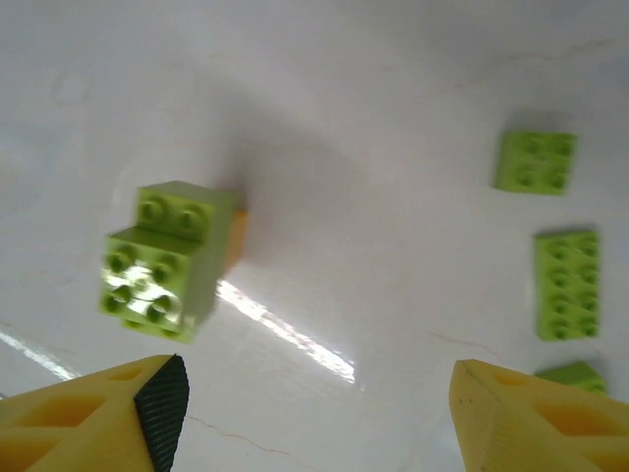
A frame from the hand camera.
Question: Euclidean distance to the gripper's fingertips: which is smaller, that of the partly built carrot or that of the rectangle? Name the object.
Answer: the partly built carrot

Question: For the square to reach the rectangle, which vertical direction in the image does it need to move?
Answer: down

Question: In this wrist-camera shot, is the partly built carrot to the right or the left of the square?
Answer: left

